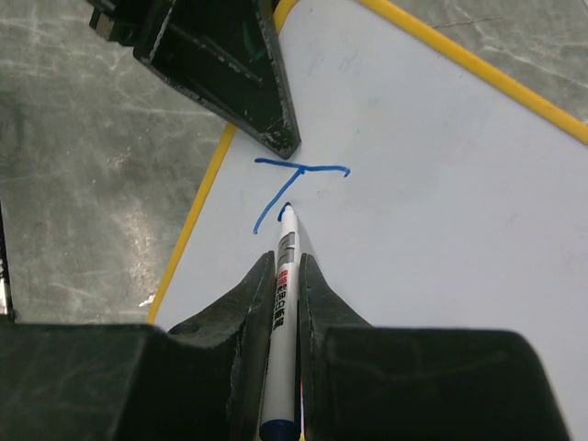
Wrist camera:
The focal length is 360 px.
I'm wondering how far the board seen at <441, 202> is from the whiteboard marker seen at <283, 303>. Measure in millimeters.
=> 101 millimeters.
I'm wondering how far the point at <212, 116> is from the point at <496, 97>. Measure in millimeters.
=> 282 millimeters.
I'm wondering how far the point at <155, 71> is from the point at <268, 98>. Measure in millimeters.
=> 54 millimeters.
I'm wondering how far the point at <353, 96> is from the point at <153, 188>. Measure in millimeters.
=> 239 millimeters.
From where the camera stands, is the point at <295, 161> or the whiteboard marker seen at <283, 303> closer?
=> The whiteboard marker seen at <283, 303>.
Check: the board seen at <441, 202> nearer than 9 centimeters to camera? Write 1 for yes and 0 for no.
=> 0
